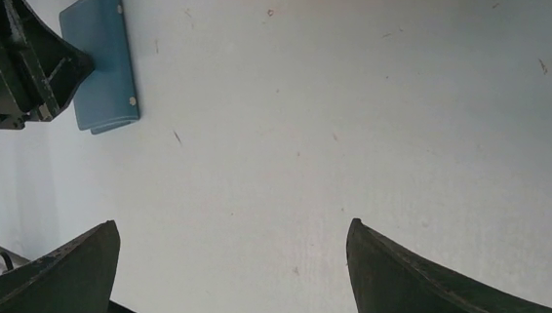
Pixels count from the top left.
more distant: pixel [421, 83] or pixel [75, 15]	pixel [75, 15]
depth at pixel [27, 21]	26.2 centimetres
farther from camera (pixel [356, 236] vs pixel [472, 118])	pixel [472, 118]
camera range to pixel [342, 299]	25.4 centimetres
